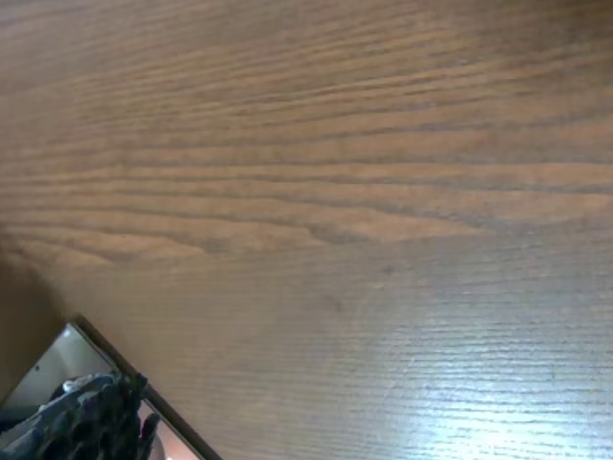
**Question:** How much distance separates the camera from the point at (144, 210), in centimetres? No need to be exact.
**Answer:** 38

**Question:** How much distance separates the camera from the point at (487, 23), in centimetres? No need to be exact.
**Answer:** 26

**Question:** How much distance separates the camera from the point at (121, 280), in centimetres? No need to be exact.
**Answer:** 39

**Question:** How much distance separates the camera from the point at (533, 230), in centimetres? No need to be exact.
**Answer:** 25

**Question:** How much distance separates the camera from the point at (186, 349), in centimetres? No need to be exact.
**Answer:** 36

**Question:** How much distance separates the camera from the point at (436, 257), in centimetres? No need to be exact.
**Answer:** 28

